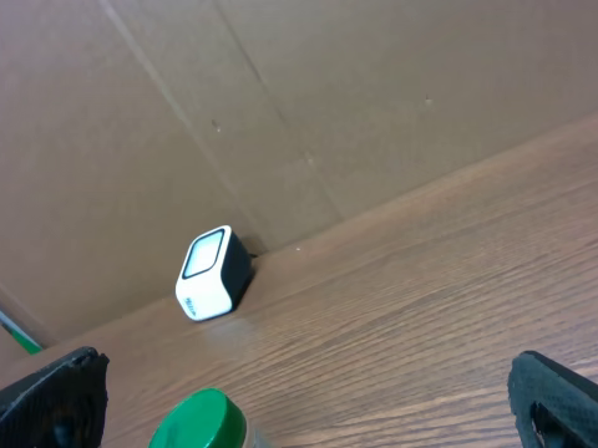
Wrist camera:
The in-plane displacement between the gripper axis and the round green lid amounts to 8cm to the left and 17cm down.
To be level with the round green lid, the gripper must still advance 12cm.
